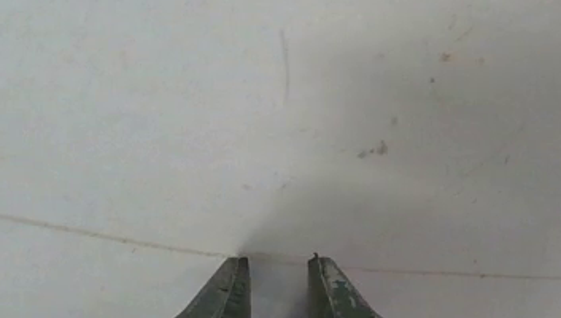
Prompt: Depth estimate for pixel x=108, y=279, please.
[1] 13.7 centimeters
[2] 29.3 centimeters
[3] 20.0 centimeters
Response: [1] 13.7 centimeters

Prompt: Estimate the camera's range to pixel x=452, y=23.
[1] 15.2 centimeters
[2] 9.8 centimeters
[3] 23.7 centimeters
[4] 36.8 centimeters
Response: [1] 15.2 centimeters

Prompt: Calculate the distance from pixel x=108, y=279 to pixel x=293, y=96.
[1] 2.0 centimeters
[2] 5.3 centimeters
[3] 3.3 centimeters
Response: [2] 5.3 centimeters

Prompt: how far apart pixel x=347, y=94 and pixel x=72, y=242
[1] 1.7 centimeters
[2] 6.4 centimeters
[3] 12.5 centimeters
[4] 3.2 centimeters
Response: [2] 6.4 centimeters

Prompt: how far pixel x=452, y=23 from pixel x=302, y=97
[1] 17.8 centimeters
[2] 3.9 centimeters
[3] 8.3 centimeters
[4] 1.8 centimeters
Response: [2] 3.9 centimeters

